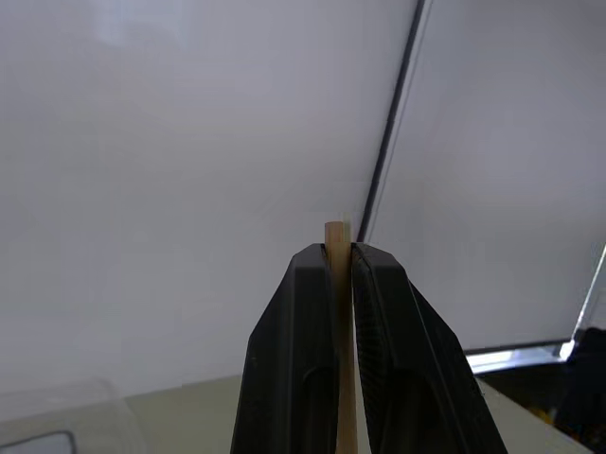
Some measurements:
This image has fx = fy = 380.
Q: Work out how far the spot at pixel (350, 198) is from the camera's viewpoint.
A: 749mm
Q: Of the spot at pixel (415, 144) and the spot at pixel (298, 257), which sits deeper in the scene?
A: the spot at pixel (415, 144)
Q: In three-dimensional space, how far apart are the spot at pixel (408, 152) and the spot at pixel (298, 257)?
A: 736mm
